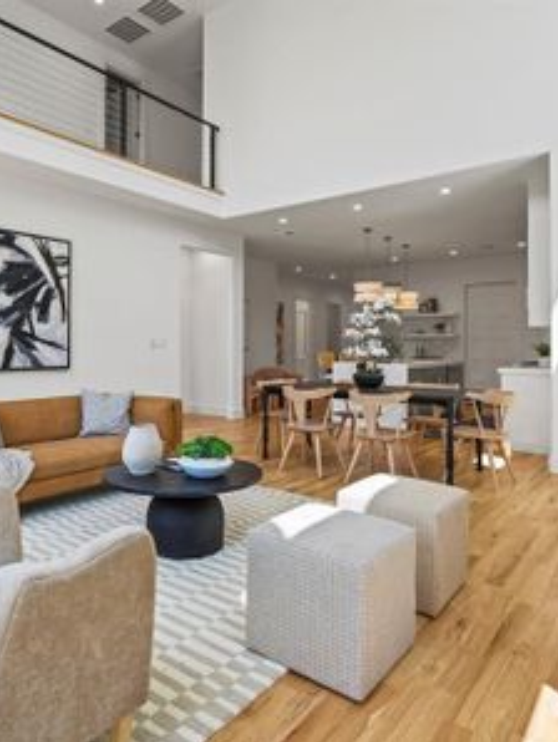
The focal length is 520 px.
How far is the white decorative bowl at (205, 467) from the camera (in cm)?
283.6
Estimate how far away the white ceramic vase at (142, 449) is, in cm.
293.9
